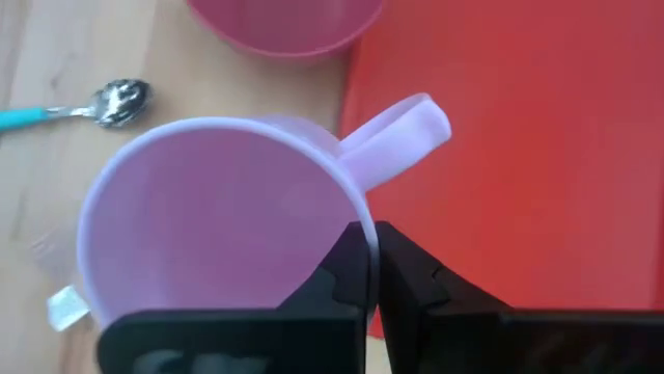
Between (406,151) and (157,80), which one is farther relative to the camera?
(157,80)

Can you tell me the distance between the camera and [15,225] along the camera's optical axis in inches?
10.14

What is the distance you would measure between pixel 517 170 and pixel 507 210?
0.125 feet

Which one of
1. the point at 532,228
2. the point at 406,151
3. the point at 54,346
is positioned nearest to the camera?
the point at 406,151

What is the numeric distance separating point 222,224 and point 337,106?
0.189 metres

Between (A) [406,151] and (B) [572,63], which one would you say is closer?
(A) [406,151]

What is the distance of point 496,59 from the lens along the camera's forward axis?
31.7 centimetres

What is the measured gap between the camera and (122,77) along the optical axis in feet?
0.900

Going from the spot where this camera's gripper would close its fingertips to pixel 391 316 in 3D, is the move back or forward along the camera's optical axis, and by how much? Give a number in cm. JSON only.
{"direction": "back", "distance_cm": 4.0}

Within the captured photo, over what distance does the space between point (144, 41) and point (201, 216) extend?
0.228 metres

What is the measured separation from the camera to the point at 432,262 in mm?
75

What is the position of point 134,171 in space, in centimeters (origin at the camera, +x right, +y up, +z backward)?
(-5.8, 0.3, -9.8)

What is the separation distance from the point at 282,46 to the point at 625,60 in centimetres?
33.9

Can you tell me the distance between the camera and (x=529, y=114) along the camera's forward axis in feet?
1.040

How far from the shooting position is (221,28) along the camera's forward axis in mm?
262

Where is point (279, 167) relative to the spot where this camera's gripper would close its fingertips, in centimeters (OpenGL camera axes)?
(-3.1, 2.4, -1.9)

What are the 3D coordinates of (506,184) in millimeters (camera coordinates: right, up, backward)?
(160, -1, -309)

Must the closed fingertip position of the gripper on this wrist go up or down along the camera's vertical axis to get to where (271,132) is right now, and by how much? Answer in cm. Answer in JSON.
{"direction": "up", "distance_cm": 3.2}

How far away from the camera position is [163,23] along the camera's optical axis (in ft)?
0.923

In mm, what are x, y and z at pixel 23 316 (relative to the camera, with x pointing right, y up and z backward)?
(-236, -101, -254)

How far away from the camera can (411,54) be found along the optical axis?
30.6 cm

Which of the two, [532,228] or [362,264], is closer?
[362,264]

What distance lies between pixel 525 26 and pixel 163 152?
35.4cm

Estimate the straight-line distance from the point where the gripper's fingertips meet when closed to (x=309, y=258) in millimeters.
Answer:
38

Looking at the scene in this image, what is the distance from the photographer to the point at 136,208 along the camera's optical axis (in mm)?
107

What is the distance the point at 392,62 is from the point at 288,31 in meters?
0.095

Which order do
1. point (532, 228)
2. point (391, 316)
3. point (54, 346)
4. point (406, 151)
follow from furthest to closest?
point (532, 228) > point (54, 346) > point (406, 151) > point (391, 316)
